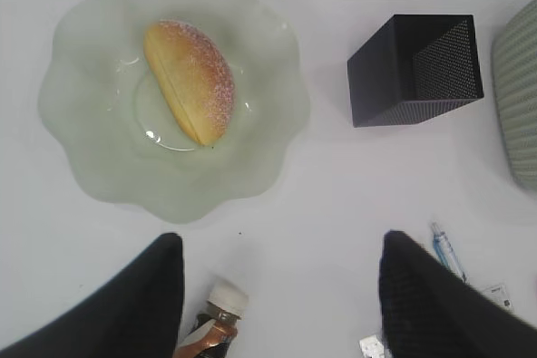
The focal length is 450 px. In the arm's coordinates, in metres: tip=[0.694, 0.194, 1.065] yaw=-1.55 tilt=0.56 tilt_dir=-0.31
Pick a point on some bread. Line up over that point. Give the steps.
Bread: at (192, 72)
Going straight down, the gripper lands at: (213, 231)
Offset right in the picture ≈ -0.025 m
Offset up in the picture ≈ 0.130 m
Picture right, in the arm's axes = (cos(yaw), sin(yaw)) = (cos(-1.55), sin(-1.55)) = (0.021, -1.000)
Picture up, in the arm's axes = (-sin(yaw), cos(yaw)) = (1.000, 0.021)
Move = offset right × picture right + offset up × picture up = -0.025 × (0.021, -1.000) + 0.130 × (1.000, 0.021) = (0.129, 0.028) m
Target = tip + move = (0.694, 0.194) + (0.129, 0.028) = (0.823, 0.222) m
Distance to move = √(0.129² + 0.028²) = 0.132 m
Lined up before the move (within 0.02 m)? 0.132 ≥ 0.02, so no
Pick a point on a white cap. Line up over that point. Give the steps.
White cap: at (226, 296)
Going straight down, the gripper lands at: (213, 231)
Offset right in the picture ≈ 0.009 m
Offset up in the picture ≈ -0.052 m
Picture right, in the arm's axes = (cos(yaw), sin(yaw)) = (cos(-1.55), sin(-1.55)) = (0.021, -1.000)
Picture up, in the arm's axes = (-sin(yaw), cos(yaw)) = (1.000, 0.021)
Move = offset right × picture right + offset up × picture up = 0.009 × (0.021, -1.000) + (-0.052) × (1.000, 0.021) = (-0.052, -0.010) m
Target = tip + move = (0.694, 0.194) + (-0.052, -0.010) = (0.642, 0.184) m
Distance to move = √((-0.052)² + (-0.010)²) = 0.053 m
Lined up before the move (within 0.02 m)? 0.053 ≥ 0.02, so no
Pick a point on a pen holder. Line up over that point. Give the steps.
Pen holder: at (414, 72)
Going straight down, the gripper lands at: (213, 231)
Offset right in the picture ≈ 0.199 m
Offset up in the picture ≈ 0.161 m
Picture right, in the arm's axes = (cos(yaw), sin(yaw)) = (cos(-1.55), sin(-1.55)) = (0.021, -1.000)
Picture up, in the arm's axes = (-sin(yaw), cos(yaw)) = (1.000, 0.021)
Move = offset right × picture right + offset up × picture up = 0.199 × (0.021, -1.000) + 0.161 × (1.000, 0.021) = (0.165, -0.196) m
Target = tip + move = (0.694, 0.194) + (0.165, -0.196) = (0.859, -0.002) m
Distance to move = √(0.165² + (-0.196)²) = 0.256 m
Lined up before the move (within 0.02 m)? 0.256 ≥ 0.02, so no
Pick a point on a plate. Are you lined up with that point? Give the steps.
Plate: at (103, 107)
Going straight down, the gripper lands at: (213, 231)
Offset right in the picture ≈ -0.101 m
Offset up in the picture ≈ 0.109 m
Picture right, in the arm's axes = (cos(yaw), sin(yaw)) = (cos(-1.55), sin(-1.55)) = (0.021, -1.000)
Picture up, in the arm's axes = (-sin(yaw), cos(yaw)) = (1.000, 0.021)
Move = offset right × picture right + offset up × picture up = -0.101 × (0.021, -1.000) + 0.109 × (1.000, 0.021) = (0.107, 0.103) m
Target = tip + move = (0.694, 0.194) + (0.107, 0.103) = (0.801, 0.297) m
Distance to move = √(0.107² + 0.103²) = 0.149 m
Lined up (within 0.02 m)? 0.149 ≥ 0.02, so no
